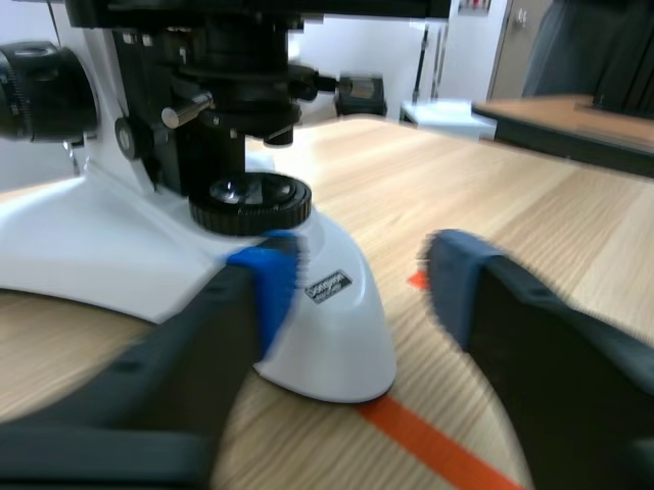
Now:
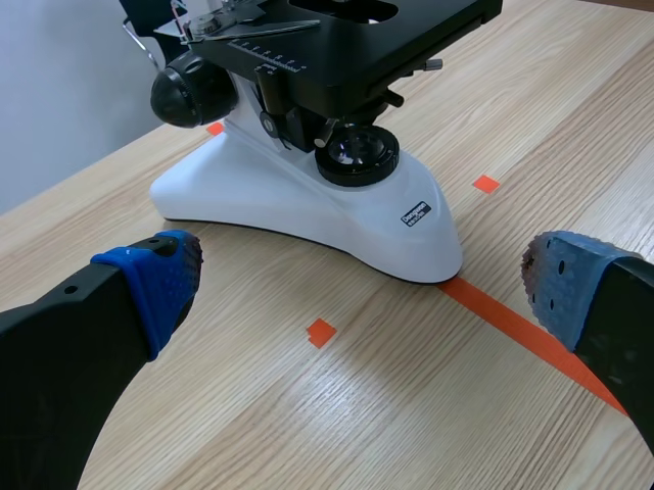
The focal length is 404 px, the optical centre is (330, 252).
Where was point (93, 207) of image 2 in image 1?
out of view
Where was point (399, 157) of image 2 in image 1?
[310, 209]
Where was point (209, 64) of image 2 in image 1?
[63, 56]
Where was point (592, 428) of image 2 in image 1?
out of view
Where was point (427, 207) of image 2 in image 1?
[346, 280]
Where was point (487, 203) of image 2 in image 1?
[425, 303]
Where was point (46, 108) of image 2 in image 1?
out of view
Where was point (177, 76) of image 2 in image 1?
[1, 57]
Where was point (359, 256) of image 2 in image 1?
hidden
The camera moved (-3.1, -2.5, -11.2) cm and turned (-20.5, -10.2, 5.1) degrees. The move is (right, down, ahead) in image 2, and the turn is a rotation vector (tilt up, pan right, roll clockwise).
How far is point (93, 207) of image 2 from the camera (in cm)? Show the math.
Same point in image 1: out of view, so can't triangulate
Depth by eye ≈ 44.7 cm
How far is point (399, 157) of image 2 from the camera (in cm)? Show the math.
Same point in image 1: (310, 209)
Lens distortion: small
Corrected for the turn = (310, 209) rotated by (20.5, 10.2, -5.1) degrees = (373, 48)
Shift in y = 48 − 157 = -109 px
Pixels from centre = 48 − 252 = -204 px
Depth = (focal length × move down − pixels from centre × move ahead) / shift = (404 × (-2.5) − (-204) × (-11.2)) / (-109) = (-1010 − 2284.8) / (-109) = -3294.8 / (-109) = 30.2 cm
